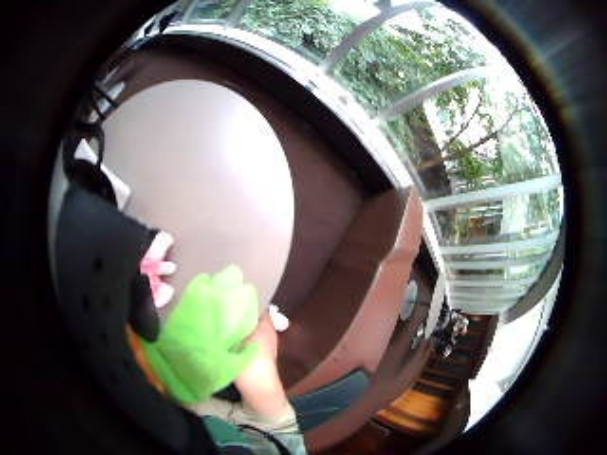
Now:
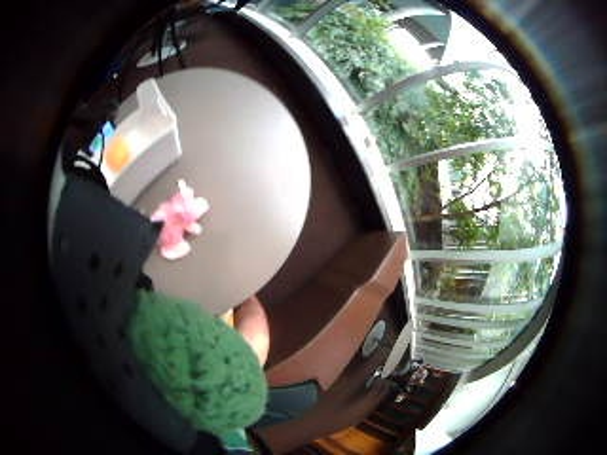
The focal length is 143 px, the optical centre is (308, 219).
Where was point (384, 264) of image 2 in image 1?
[402, 228]
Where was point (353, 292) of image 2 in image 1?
[378, 267]
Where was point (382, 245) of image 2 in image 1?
[394, 207]
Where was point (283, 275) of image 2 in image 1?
[298, 269]
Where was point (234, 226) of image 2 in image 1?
[210, 248]
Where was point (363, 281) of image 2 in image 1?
[385, 253]
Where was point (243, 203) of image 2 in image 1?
[211, 217]
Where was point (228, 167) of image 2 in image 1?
[181, 183]
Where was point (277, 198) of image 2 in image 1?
[250, 195]
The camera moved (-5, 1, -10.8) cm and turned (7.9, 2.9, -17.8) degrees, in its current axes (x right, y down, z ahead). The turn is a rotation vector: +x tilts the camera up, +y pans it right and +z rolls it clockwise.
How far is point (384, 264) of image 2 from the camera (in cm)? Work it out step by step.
Match in image 1: (402, 228)
Lens distortion: too large to triangulate
Depth by eye: about 81.9 cm
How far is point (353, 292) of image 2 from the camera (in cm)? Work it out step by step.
Match in image 1: (378, 267)
Lens distortion: too large to triangulate
Depth by eye: about 70.4 cm
